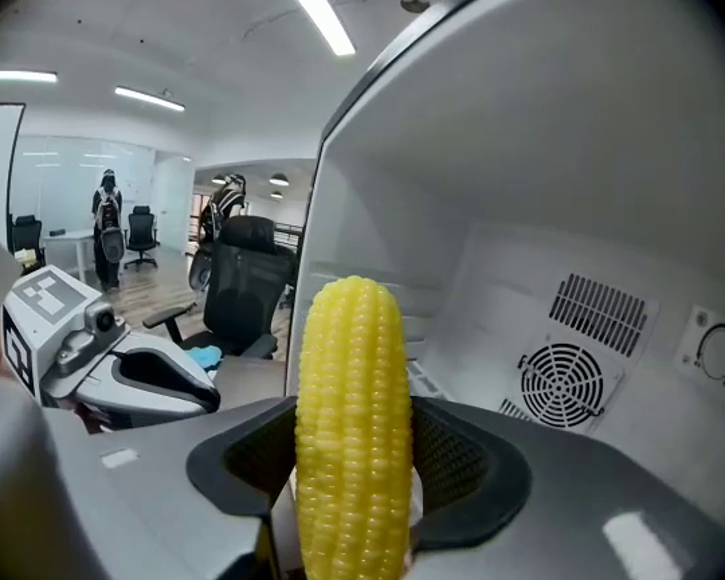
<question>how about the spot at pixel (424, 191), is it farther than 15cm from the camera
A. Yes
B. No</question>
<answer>A.</answer>
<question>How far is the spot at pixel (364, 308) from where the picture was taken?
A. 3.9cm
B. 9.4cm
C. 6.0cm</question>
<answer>B.</answer>
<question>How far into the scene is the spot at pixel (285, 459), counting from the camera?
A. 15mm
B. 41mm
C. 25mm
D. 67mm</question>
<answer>D.</answer>
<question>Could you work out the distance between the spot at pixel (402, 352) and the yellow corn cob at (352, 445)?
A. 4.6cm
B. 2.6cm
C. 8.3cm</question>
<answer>A.</answer>
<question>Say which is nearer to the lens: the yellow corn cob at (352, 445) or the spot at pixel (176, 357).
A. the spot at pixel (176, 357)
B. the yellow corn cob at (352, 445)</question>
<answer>B.</answer>
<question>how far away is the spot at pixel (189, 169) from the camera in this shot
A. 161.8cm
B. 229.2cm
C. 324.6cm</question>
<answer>C.</answer>
